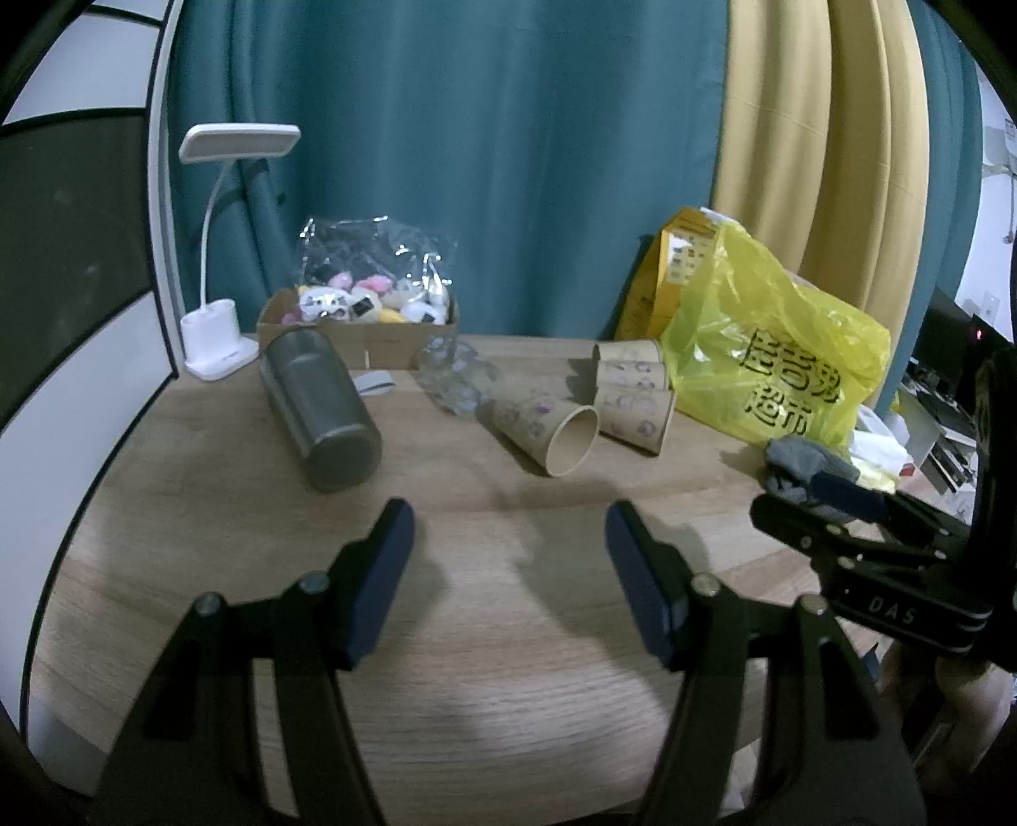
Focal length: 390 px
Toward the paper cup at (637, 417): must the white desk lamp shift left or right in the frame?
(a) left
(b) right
(b)
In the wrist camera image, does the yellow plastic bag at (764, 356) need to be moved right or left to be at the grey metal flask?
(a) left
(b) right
(a)
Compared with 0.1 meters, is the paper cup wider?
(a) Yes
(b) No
(b)
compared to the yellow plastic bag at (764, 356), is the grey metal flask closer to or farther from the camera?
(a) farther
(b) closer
(b)
